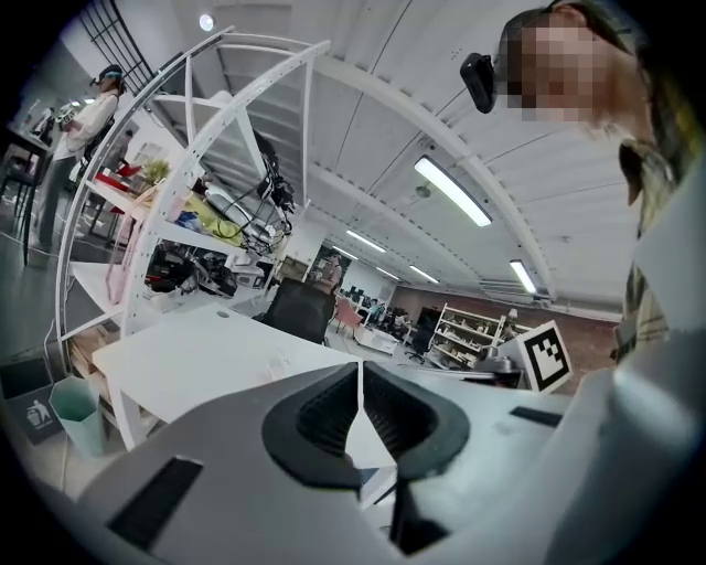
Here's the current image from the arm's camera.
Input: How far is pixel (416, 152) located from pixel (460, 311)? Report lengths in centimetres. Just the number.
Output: 406.7
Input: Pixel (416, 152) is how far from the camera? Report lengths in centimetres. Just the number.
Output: 165.6
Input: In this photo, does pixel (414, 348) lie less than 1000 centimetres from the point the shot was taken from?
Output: Yep.
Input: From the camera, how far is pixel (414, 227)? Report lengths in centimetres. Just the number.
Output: 326.9
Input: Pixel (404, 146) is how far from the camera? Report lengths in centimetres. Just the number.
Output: 164.5
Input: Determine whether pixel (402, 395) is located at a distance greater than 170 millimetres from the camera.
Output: Nope.
